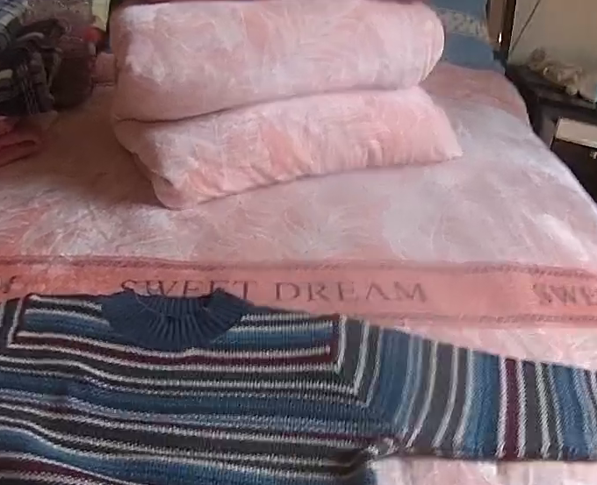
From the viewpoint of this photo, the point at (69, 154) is 1.090 meters away.
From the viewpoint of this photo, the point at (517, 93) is 1.563 meters away.
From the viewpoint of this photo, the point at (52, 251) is 0.787 meters away.
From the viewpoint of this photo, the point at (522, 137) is 1.326 meters away.
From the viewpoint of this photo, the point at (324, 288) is 0.725 meters away.
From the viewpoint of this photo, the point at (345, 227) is 0.859 meters away.
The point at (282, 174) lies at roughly 0.936 meters from the camera.
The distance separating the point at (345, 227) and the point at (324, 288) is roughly 0.164 meters.
